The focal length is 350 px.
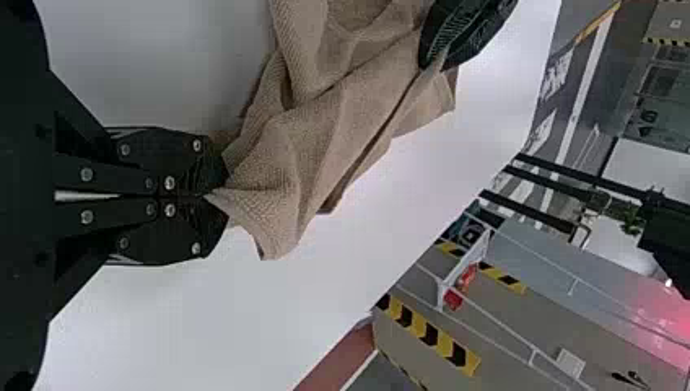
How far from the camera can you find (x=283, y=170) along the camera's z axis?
0.241 meters

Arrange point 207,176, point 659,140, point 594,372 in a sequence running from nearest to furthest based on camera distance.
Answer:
point 207,176
point 594,372
point 659,140

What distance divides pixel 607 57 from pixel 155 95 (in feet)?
20.952

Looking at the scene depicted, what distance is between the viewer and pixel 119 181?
14.6cm

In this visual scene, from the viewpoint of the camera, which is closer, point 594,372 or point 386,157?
point 386,157

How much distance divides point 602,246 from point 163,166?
32.447ft

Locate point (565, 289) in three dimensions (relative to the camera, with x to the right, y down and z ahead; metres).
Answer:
(1.345, 0.594, 2.190)

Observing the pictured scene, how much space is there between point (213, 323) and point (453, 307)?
192.9 centimetres

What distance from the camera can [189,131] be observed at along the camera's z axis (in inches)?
9.89

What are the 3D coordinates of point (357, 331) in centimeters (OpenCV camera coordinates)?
(5.0, 100.0, 256.5)

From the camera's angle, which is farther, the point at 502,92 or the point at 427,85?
the point at 502,92

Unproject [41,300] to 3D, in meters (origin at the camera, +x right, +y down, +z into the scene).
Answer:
(-0.089, 0.031, 0.101)

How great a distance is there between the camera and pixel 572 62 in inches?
149.62

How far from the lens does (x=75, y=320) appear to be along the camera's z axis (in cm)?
24.5

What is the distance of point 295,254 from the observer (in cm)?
39.5

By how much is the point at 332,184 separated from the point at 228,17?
0.460 ft

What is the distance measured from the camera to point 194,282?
307 millimetres

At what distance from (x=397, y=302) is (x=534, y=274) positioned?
918 mm

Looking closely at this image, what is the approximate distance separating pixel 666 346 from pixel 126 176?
2.687 metres

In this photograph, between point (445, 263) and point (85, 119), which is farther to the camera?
point (445, 263)

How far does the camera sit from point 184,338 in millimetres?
324

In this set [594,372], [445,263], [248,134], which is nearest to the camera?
[248,134]

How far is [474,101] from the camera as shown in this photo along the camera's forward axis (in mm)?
582
